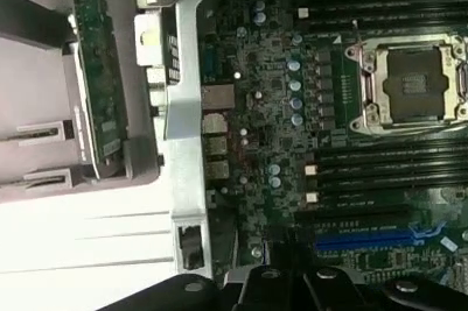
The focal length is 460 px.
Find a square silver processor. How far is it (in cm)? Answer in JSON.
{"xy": [413, 75], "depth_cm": 35.3}
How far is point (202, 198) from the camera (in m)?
0.203
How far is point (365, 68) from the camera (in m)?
0.354
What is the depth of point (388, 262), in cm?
35.9
